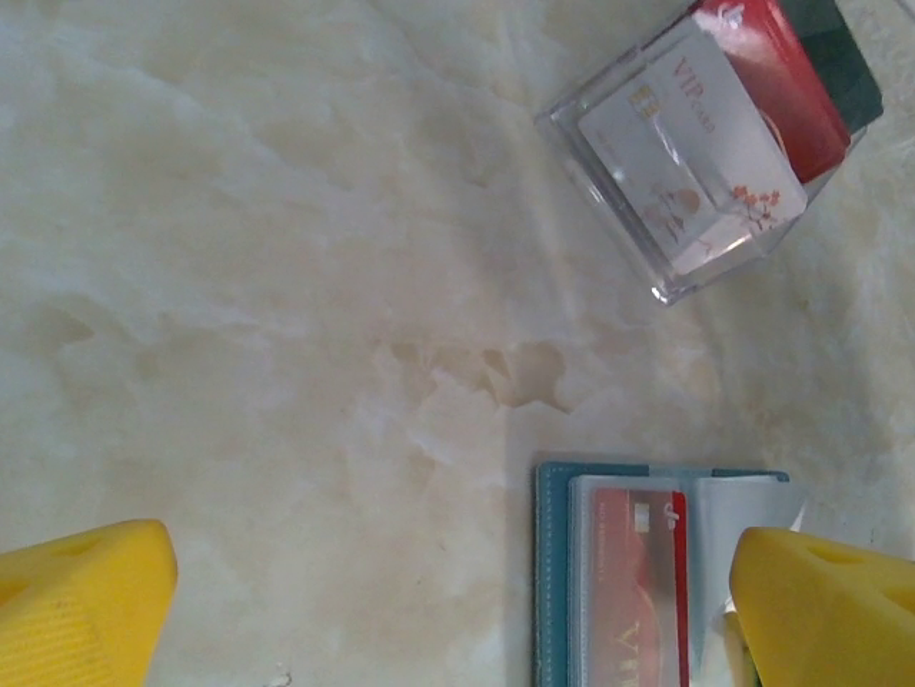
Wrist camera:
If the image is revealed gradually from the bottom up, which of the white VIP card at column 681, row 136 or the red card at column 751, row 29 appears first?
the white VIP card
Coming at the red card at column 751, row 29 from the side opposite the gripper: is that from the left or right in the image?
right
